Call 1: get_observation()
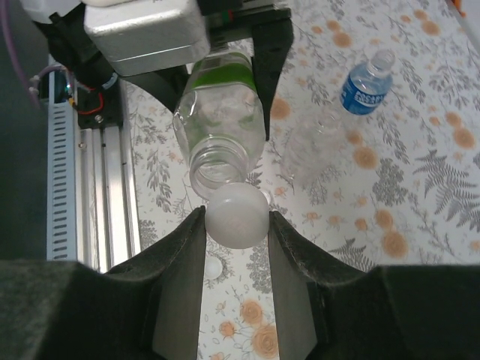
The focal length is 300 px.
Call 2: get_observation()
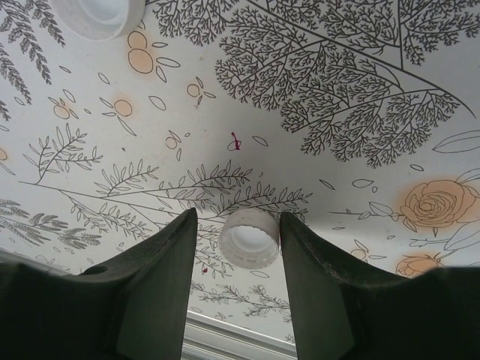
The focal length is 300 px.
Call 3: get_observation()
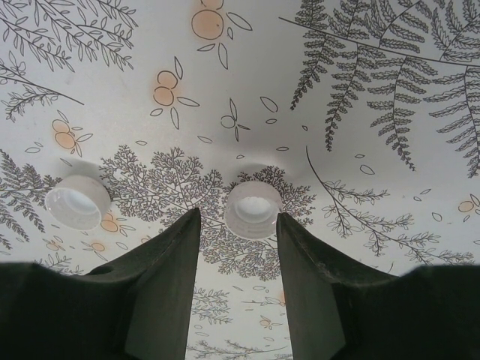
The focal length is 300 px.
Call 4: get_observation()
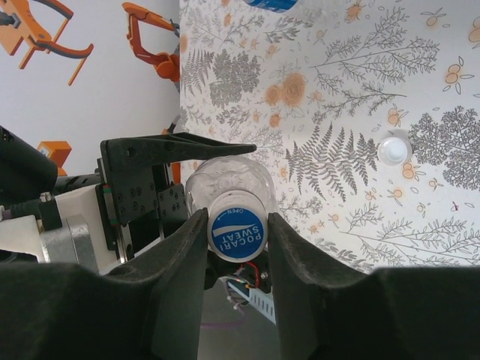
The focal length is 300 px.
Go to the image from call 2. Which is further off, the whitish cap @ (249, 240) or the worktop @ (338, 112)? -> The whitish cap.
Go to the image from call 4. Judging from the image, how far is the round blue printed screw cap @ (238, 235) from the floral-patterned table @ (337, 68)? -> 11.8 in.
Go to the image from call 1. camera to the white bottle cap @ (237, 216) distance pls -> 5.4 in.
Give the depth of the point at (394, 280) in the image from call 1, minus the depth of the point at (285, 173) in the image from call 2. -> -4.0 in.
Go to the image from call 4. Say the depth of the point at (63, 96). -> 24.2 in.
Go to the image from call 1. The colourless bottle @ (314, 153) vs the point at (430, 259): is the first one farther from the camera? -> No.
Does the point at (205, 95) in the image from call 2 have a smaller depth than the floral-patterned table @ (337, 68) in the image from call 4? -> Yes.
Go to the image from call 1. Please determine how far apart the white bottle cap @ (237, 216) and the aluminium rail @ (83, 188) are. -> 15.6 in.
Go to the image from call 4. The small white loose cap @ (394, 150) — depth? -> 12.4 in.
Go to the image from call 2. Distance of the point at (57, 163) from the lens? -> 6.3 in.
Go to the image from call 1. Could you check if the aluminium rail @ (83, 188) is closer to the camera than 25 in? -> Yes.
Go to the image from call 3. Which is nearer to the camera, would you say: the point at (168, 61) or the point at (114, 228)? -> The point at (168, 61).
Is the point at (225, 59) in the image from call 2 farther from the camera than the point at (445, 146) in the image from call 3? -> No.
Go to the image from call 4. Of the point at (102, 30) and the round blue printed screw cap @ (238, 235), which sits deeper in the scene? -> The point at (102, 30).
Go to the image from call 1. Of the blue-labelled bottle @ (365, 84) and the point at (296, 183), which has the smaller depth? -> The blue-labelled bottle @ (365, 84).
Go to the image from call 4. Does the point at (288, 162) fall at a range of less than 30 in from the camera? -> Yes.
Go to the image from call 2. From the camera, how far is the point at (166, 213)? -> 6.4 in.
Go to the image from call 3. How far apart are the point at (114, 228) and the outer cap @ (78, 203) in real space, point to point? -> 1.1 in.
